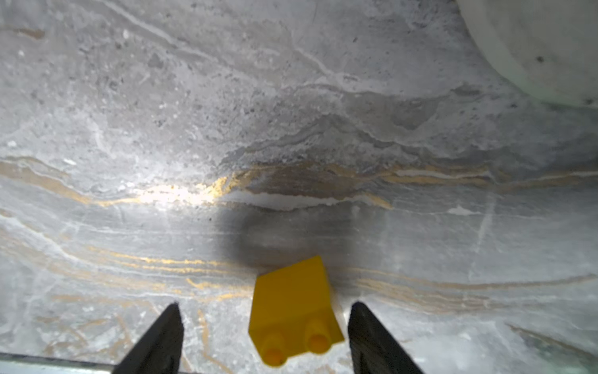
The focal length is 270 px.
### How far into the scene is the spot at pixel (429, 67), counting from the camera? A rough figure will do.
10 cm

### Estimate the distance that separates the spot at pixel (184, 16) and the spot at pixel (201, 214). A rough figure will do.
7 cm

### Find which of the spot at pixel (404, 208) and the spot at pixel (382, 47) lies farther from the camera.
The spot at pixel (404, 208)

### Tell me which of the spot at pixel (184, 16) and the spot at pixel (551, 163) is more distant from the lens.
The spot at pixel (551, 163)

